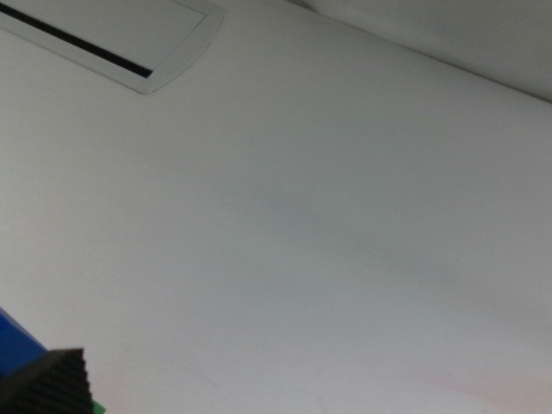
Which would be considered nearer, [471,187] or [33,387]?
[33,387]

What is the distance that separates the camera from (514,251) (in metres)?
0.48

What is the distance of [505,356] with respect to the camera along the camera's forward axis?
44.3 centimetres

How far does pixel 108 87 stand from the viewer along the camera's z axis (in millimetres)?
608

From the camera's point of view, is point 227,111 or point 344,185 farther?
point 227,111

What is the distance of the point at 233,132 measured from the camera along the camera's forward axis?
57.1 cm

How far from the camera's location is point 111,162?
1.841 ft

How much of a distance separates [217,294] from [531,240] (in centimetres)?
24.7

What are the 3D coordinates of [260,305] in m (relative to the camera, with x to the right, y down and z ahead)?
(-0.012, 0.074, 0.481)

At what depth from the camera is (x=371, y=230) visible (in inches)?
19.94

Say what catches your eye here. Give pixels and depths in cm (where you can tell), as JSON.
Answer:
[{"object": "green cube", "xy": [97, 411]}, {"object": "white slotted plate", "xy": [71, 26], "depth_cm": 65.1}]

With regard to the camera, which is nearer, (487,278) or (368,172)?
(487,278)

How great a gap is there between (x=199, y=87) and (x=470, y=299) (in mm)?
311

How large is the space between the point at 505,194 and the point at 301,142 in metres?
0.18

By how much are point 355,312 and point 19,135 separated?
0.34 m

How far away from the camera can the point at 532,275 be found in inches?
18.64

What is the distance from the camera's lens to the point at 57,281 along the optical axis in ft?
1.66

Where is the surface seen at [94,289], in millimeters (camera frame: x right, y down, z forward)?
(-137, 63, 499)
